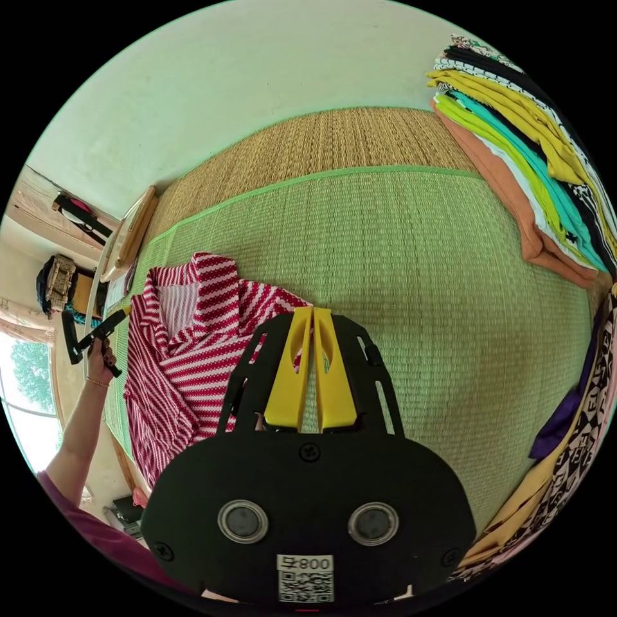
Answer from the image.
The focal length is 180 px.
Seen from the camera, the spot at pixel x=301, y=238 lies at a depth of 21.4 cm.
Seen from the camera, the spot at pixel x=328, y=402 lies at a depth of 6.6 cm.
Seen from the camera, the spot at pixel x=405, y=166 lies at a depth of 18.4 cm.
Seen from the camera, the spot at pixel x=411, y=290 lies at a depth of 16.5 cm.
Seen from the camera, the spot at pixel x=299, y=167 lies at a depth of 24.0 cm.
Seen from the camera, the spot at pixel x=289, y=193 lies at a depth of 23.5 cm.
